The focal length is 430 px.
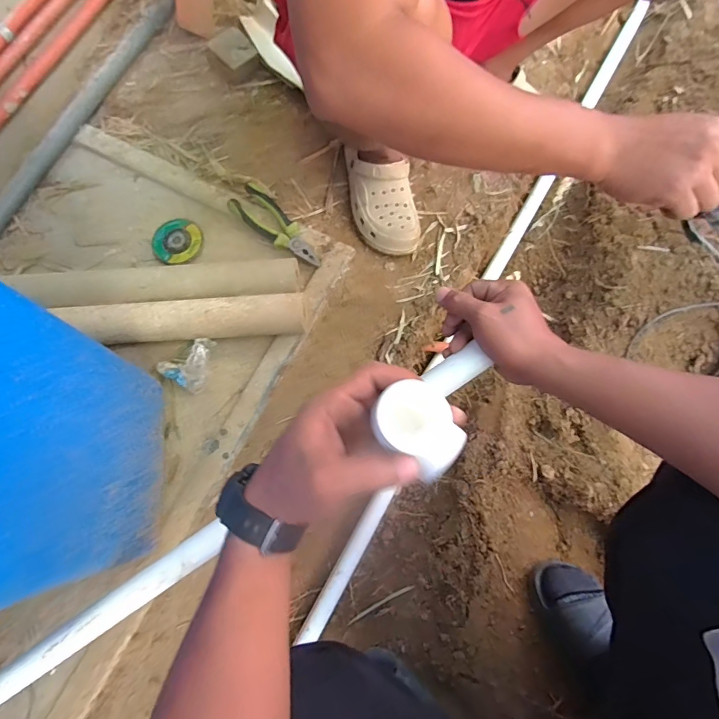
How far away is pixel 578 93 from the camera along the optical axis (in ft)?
3.39

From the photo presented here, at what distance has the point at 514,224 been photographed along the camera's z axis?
3.131 ft

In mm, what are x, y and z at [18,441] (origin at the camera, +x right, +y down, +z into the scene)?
(-290, 69, 365)

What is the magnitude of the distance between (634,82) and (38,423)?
1345 mm

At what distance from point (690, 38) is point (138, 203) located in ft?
4.25

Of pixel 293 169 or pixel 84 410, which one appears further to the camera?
pixel 293 169

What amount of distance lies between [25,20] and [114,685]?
3.510 ft

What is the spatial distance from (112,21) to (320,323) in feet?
2.47

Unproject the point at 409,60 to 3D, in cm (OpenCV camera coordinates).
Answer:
(4.2, -24.7, 35.6)

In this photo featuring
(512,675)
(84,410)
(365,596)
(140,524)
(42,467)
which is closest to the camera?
(42,467)

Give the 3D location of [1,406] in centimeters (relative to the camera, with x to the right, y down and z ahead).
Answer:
(-29.7, 3.9, 35.7)

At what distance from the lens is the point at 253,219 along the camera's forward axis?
0.74 m

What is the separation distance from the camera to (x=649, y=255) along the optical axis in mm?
795

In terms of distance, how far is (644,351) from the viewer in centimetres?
76.2

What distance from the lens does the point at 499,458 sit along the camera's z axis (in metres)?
0.74

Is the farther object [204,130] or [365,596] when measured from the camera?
[204,130]

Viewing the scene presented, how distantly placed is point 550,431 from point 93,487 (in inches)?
26.99

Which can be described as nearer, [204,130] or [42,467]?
[42,467]

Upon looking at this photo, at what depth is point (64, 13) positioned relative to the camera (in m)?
0.78

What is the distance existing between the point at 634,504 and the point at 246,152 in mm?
880

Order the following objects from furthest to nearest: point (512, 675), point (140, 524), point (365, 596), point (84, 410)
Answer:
1. point (365, 596)
2. point (512, 675)
3. point (140, 524)
4. point (84, 410)

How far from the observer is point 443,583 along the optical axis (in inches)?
26.14

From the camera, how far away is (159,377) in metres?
0.68
